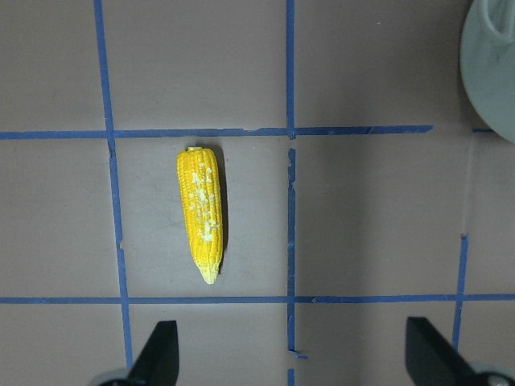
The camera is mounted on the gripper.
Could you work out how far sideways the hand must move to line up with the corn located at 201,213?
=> 8.7 cm left
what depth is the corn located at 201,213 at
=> approx. 46.3 cm
